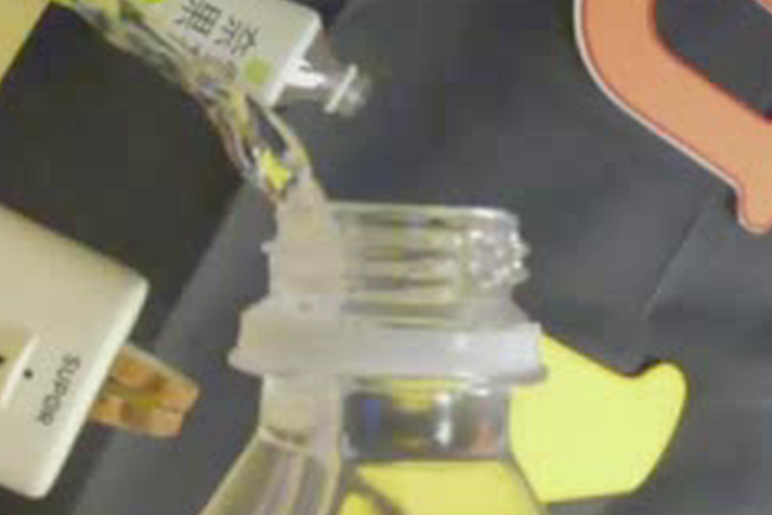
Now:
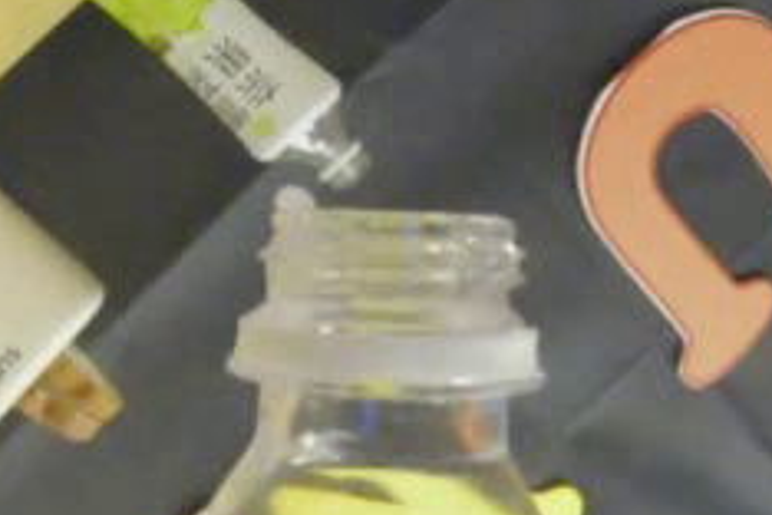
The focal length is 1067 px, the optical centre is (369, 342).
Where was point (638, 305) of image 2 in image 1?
[679, 164]
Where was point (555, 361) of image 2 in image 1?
[604, 259]
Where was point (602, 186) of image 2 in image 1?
[607, 56]
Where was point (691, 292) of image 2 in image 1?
[726, 139]
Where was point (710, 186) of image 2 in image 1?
[713, 33]
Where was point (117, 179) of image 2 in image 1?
[133, 177]
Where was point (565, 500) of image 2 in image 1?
[673, 378]
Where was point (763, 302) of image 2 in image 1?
out of view
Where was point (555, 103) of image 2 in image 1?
out of view
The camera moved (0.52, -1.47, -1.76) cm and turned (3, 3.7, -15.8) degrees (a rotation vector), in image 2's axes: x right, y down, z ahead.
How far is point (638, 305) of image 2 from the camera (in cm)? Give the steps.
Same point in image 1: (679, 164)
Lens distortion: too large to triangulate
Depth by eye ≈ 92.3 cm
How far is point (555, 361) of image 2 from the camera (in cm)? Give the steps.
Same point in image 1: (604, 259)
Lens distortion: too large to triangulate
Depth by eye ≈ 91.5 cm
